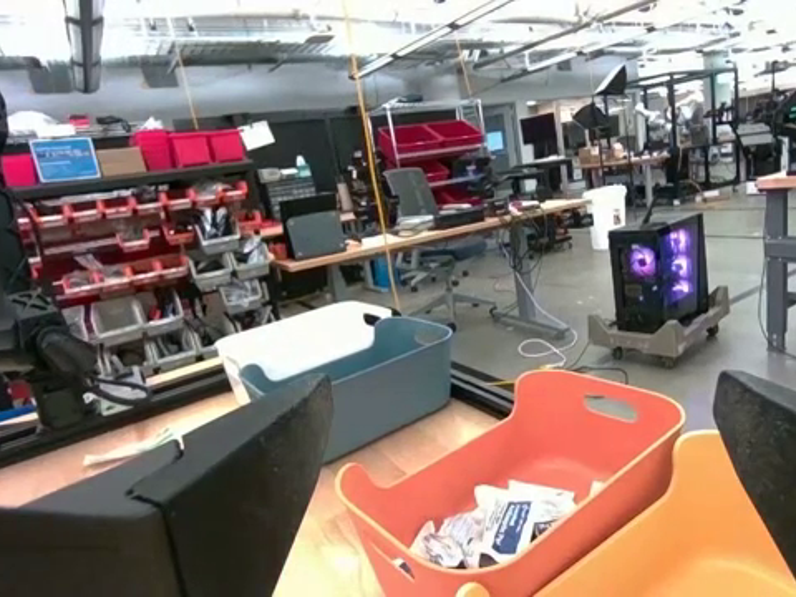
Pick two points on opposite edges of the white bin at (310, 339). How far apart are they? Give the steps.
Real size ~ 21.3 cm
Opposite edges: (225, 374), (377, 305)
Apparent size = sqrt((377 - 225)**2 + (374 - 305)**2) = 167 px
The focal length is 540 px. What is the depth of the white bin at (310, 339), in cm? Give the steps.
Distance from the camera = focal length * real size / apparent size = 540 * 21.3 / 167 = 68.9 cm
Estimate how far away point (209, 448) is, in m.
0.071
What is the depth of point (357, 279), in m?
3.967
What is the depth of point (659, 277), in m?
2.493
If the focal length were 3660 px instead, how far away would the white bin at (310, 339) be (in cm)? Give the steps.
Distance from the camera = focal length * real size / apparent size = 3660 * 21.3 / 167 = 466.8 cm
